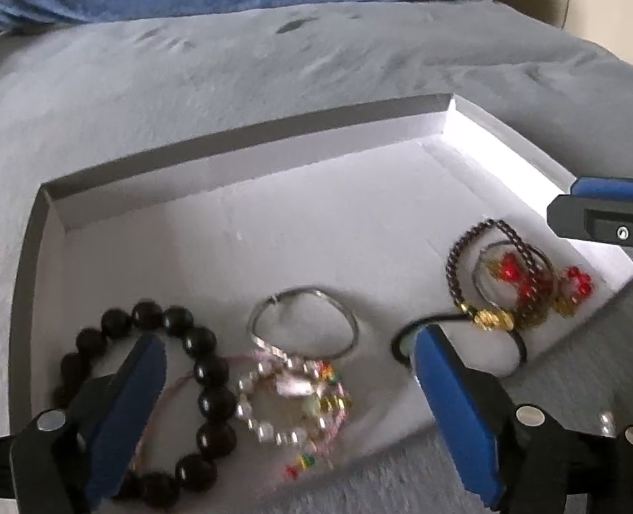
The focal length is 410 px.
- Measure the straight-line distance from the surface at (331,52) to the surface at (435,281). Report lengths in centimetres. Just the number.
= 36.6
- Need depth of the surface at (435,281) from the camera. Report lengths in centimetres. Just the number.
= 20.0
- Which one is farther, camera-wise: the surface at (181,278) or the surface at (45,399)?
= surface at (181,278)
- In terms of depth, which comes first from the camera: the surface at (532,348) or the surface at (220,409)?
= surface at (220,409)
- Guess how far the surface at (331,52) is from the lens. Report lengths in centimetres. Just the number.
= 45.5
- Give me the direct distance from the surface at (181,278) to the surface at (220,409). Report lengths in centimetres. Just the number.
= 7.9
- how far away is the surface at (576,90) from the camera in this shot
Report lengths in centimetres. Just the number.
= 42.7
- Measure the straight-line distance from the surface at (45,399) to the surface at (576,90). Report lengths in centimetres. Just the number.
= 60.3
